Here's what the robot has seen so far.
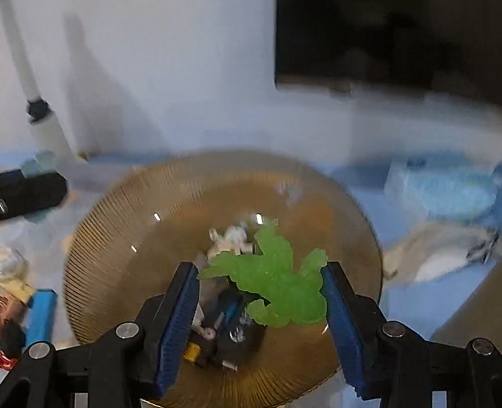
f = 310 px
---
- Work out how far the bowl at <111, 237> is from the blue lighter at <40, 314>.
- The distance of the bowl at <111, 237> from the blue lighter at <40, 314> is about 12.2 centimeters.
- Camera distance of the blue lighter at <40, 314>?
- The camera's distance to the blue lighter at <40, 314> comes out to 25.8 centimeters.
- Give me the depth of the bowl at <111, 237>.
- In camera coordinates, the bowl at <111, 237> has a depth of 29.0 centimeters.
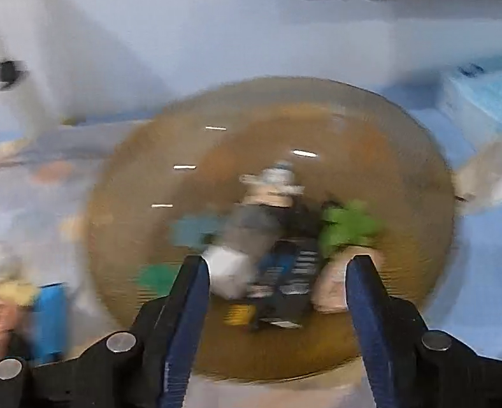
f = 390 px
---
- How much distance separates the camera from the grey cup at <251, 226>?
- The distance from the camera to the grey cup at <251, 226> is 30.1 centimeters.
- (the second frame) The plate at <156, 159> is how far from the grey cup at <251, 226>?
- The actual distance between the grey cup at <251, 226> and the plate at <156, 159> is close to 10.9 centimeters.
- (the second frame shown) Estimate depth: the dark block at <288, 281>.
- The z-distance from the camera to the dark block at <288, 281> is 28.1 centimeters.
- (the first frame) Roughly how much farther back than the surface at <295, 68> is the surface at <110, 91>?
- The depth of the surface at <110, 91> exceeds that of the surface at <295, 68> by 14.3 centimeters.
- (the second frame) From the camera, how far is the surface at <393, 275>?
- Along the camera's viewing axis, the surface at <393, 275> is 26.7 centimeters out.
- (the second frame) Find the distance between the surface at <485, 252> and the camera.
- The surface at <485, 252> appears at a camera distance of 28.2 centimeters.
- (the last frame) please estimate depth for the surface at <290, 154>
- The camera depth at the surface at <290, 154> is 34.9 centimeters.
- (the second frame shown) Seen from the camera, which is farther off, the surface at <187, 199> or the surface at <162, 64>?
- Of the pair the surface at <187, 199> and the surface at <162, 64>, the one farther out is the surface at <162, 64>.
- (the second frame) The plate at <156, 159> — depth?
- The plate at <156, 159> appears at a camera distance of 34.1 centimeters.
